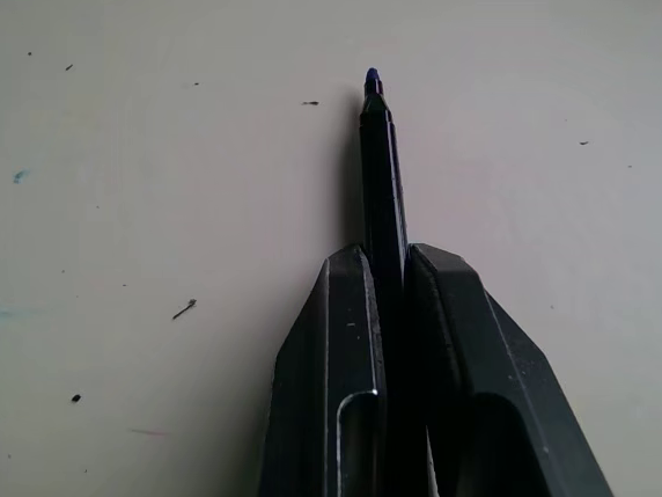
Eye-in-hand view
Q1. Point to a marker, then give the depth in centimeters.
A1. (x=382, y=182), 10.7 cm

